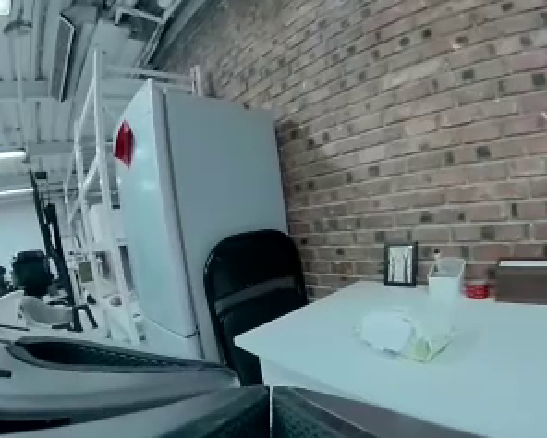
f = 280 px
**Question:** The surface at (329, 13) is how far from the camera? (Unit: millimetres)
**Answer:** 1023

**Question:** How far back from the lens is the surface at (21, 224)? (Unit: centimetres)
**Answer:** 329.4

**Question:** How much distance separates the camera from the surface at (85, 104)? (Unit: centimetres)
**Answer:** 146.3

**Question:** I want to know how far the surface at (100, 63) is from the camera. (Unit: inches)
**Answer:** 48.6

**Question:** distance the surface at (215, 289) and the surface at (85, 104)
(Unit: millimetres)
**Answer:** 1446

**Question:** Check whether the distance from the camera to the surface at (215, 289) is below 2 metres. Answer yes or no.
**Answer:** yes

